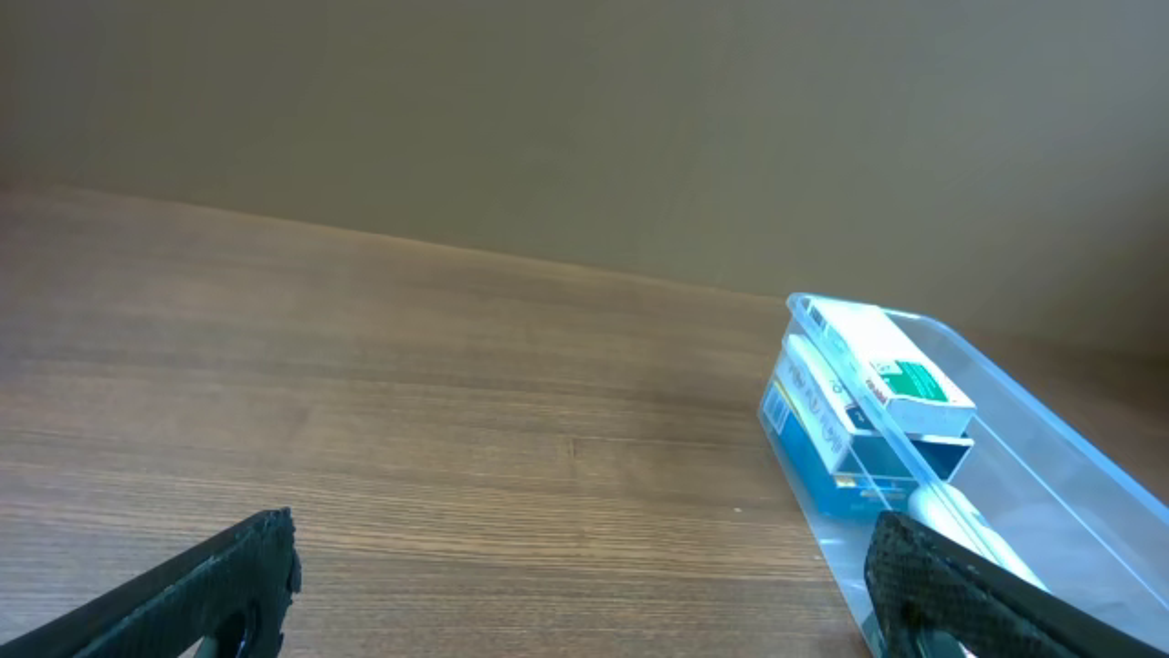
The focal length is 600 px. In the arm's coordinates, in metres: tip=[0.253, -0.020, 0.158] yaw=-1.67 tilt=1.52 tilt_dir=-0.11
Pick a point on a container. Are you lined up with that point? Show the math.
Container: pixel (1053, 510)
Spot straight below the gripper: below the image
Error right in the image ≈ 0.297 m
Error up in the image ≈ 0.174 m
Image right, in the arm's axes = (cos(yaw), sin(yaw)) = (cos(-1.67), sin(-1.67)) = (-0.099, -0.995)
Image up, in the arm's axes = (-sin(yaw), cos(yaw)) = (0.995, -0.099)
Move = error right * image right + error up * image up = 0.297 * (-0.099, -0.995) + 0.174 * (0.995, -0.099) = (0.144, -0.313) m
Target = tip + move = (0.253, -0.020) + (0.144, -0.313) = (0.397, -0.333) m
Length of the move = sqrt(0.144^2 + (-0.313)^2) = 0.345 m
Lined up (within 0.02 m)? 0.345 >= 0.02, so no
